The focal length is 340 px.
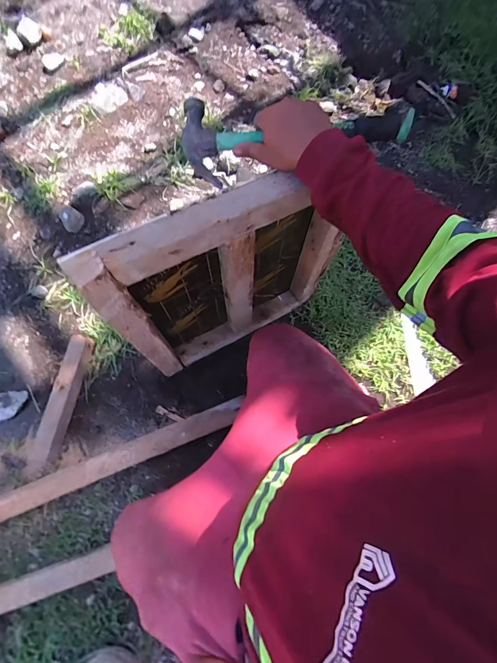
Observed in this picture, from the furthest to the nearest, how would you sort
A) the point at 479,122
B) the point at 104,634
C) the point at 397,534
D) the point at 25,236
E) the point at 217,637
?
the point at 479,122 → the point at 25,236 → the point at 104,634 → the point at 217,637 → the point at 397,534

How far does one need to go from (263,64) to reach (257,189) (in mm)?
1272

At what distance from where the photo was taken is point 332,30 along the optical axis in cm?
138.9

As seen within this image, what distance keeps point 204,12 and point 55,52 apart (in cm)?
61.7

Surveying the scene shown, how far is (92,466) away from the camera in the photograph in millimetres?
745

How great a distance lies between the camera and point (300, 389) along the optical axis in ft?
1.891

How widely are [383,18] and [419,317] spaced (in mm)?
1618

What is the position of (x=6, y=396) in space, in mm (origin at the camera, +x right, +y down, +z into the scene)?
(-616, 165, 857)

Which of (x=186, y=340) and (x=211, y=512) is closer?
(x=211, y=512)

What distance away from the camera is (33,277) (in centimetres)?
103.9

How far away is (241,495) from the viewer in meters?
0.516

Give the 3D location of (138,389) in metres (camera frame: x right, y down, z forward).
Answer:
(-0.291, 0.153, 0.890)

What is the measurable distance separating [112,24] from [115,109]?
448 millimetres

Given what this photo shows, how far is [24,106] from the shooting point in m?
1.260

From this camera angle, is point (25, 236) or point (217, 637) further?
point (25, 236)

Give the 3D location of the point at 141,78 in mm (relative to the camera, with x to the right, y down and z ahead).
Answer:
(-412, -973, 1297)

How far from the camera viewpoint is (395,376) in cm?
85.9

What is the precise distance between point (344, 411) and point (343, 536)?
1.102 feet

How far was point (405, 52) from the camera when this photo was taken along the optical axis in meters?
1.438

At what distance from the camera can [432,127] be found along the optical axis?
1259mm

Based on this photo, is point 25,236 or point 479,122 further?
point 479,122

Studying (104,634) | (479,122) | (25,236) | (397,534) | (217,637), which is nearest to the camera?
(397,534)

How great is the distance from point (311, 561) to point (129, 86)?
1584 mm
